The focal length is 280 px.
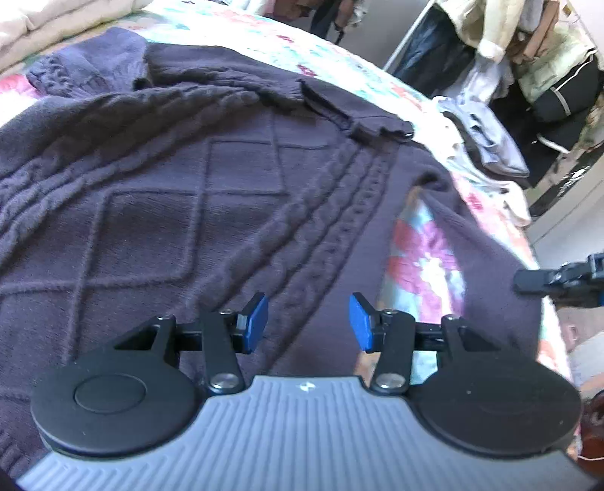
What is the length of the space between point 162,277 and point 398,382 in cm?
16.3

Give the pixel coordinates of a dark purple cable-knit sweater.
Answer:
[211, 196]

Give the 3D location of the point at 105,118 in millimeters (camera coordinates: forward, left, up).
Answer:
(185, 175, 105)

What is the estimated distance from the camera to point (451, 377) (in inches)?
2.29

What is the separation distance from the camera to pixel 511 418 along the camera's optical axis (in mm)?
40

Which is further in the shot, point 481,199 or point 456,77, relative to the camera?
point 456,77

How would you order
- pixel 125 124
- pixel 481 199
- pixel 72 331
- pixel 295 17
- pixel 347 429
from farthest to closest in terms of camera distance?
pixel 295 17, pixel 481 199, pixel 125 124, pixel 72 331, pixel 347 429

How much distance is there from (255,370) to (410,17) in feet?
5.549

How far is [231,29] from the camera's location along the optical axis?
21.17 inches

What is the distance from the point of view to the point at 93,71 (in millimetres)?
216

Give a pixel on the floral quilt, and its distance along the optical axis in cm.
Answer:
(423, 261), 31.9 cm

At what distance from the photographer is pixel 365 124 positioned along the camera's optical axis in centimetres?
39.6

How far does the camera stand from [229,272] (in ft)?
0.648

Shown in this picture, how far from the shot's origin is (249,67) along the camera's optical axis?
355 millimetres

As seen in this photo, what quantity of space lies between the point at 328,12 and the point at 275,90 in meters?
1.070

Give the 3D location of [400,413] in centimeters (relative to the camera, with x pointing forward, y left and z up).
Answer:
(5.0, -2.0, -3.8)

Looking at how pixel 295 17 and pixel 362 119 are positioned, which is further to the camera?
pixel 295 17

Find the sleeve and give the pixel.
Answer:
[487, 264]

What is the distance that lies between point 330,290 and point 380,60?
1.533 metres

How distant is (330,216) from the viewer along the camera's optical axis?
0.910ft
